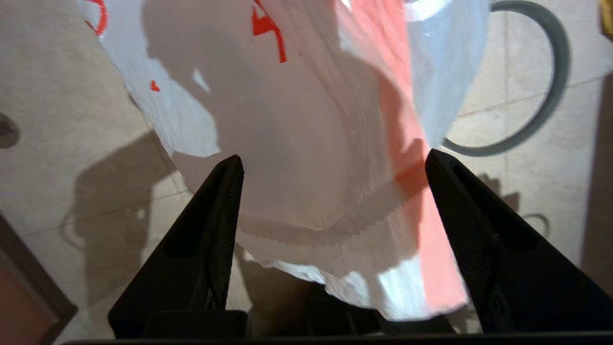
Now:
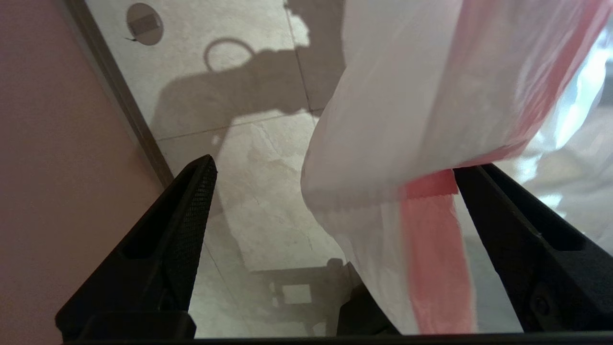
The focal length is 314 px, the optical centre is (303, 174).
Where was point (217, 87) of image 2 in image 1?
[85, 180]
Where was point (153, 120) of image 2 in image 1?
[15, 217]
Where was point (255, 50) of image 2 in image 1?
[119, 147]
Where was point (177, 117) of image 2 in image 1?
[44, 211]
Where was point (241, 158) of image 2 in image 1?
[118, 242]
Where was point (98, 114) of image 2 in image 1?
out of view
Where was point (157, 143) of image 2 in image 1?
[22, 239]
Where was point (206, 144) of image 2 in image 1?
[79, 234]
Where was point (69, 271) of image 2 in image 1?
out of view
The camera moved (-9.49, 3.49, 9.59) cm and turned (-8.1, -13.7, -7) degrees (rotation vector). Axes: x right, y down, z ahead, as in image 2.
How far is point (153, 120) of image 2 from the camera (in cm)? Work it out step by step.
Same point in image 1: (15, 217)
Lens distortion: small
Without the rotation = (15, 217) rotated by (8.1, 13.7, 7) degrees = (130, 143)
Shift in x = 130 - 153 = -23 px
Pixels from centre = 130 - 303 = -173 px
Depth = (focal length · move right - pixels from centre · move ahead) / shift = (314 · (-9.49) - (-173) · 9.59) / (-23) = (-2979.86 - (-1659.07)) / (-23) = -1320.79 / (-23) = 57.4 cm
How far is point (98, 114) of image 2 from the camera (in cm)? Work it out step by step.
Same point in image 1: out of view, so can't triangulate
Depth ≈ 49.8 cm
